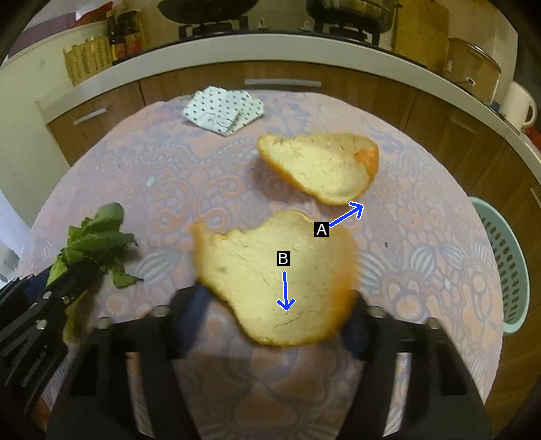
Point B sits 4 in from the camera.
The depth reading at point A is 6 in.
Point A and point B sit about 4 in from each other.
